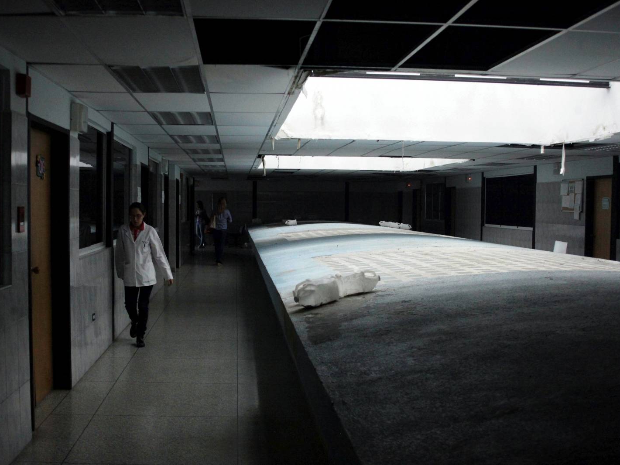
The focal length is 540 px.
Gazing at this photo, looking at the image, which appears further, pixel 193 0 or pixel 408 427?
pixel 193 0

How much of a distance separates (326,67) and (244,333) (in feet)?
11.3

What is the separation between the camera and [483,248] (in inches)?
230

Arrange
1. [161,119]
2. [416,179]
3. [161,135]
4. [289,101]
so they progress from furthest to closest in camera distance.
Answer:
[416,179] > [161,135] > [161,119] > [289,101]

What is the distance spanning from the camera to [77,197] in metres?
4.46

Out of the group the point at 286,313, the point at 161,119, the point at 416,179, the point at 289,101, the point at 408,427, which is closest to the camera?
the point at 408,427

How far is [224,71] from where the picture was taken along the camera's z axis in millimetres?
3755

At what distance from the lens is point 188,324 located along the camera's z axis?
21.3 ft

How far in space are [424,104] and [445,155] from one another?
2.91 metres

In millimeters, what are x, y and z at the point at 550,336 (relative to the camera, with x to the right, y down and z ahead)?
(905, 393, 2022)

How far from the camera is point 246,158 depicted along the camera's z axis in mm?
10958

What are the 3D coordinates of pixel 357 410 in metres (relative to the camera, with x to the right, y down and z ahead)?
(0.13, 0.50, 1.51)

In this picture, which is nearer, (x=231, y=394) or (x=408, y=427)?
(x=408, y=427)

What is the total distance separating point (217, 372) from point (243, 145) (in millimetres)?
4656

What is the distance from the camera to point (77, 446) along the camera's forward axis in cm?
317

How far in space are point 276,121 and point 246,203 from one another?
1440cm

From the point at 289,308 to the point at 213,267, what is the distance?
32.2 feet

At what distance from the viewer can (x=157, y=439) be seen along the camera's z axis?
3.22 meters

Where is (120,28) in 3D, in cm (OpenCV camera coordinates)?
(-98, -105, 281)

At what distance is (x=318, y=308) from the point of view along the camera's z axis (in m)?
2.89

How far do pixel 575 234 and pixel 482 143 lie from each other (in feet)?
13.2

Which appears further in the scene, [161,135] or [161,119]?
[161,135]

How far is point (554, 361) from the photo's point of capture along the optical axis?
175cm
